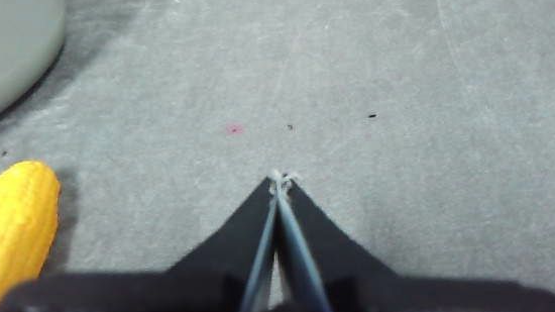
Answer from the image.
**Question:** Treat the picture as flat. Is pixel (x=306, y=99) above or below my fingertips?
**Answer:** In the picture, pixel (x=306, y=99) is above the fingertips.

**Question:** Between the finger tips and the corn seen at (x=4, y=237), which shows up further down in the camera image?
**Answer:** In the camera image, the corn seen at (x=4, y=237) appears further down.

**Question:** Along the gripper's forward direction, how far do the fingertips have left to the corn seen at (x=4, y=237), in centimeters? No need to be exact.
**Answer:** Roughly 6 centimeters.

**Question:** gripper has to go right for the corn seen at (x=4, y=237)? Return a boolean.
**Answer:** False

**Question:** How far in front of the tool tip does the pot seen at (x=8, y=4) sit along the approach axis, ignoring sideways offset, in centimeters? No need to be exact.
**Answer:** Something like 20 centimeters.

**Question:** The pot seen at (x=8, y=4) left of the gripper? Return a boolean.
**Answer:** True

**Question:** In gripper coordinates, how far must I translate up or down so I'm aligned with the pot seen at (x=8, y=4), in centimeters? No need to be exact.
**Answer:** It's 2 centimeters up in the gripper's frame.

